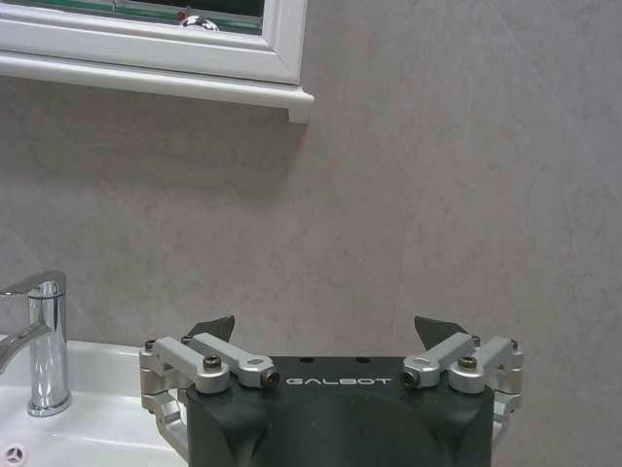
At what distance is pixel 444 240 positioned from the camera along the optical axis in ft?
1.875

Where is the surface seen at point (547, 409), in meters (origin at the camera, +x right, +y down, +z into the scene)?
(0.383, 0.285, 0.608)

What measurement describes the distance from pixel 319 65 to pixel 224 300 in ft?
1.213

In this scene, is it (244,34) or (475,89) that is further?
(475,89)

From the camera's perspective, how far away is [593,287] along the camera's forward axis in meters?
0.587

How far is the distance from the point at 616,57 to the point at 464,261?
1.192ft

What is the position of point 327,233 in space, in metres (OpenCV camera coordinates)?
(0.024, -0.001, 0.564)

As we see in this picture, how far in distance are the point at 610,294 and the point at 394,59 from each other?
49.3cm

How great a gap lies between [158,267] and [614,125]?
0.710m

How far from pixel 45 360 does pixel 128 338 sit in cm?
10.9

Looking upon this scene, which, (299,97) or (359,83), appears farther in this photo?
(359,83)

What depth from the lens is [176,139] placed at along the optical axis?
540 mm

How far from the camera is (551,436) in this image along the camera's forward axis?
2.011ft

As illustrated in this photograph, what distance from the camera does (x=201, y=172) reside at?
54.7 centimetres

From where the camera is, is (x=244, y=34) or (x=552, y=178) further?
(x=552, y=178)

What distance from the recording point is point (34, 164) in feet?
1.763

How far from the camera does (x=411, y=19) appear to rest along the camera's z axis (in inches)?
20.98

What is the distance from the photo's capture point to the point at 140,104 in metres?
0.533

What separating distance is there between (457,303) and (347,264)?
181mm

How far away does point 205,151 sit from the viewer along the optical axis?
544mm

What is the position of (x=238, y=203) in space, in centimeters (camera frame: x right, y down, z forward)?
(-10.6, -4.4, 55.4)
